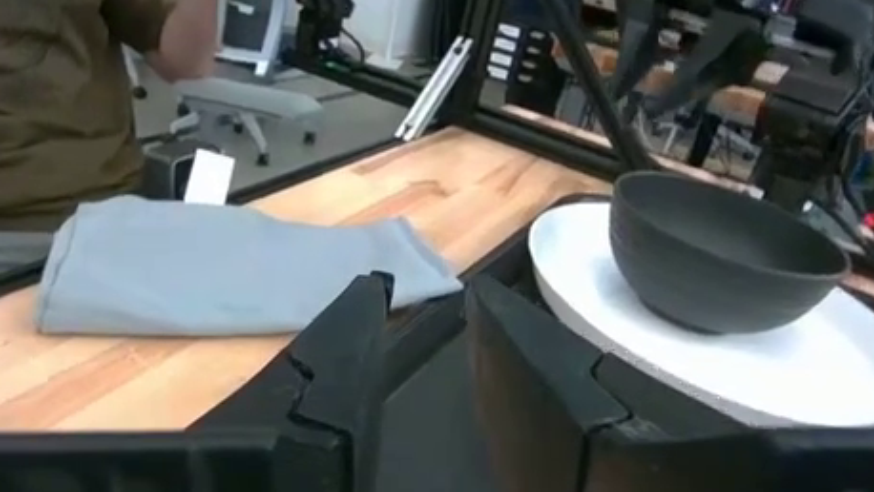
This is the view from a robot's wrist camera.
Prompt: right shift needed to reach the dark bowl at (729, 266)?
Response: yes

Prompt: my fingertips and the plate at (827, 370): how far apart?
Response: 419 millimetres

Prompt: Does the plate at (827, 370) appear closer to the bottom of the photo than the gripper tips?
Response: yes

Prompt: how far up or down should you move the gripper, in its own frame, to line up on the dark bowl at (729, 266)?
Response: down: 106 millimetres

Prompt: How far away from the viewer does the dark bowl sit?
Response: 364 millimetres

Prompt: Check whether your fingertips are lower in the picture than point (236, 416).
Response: no

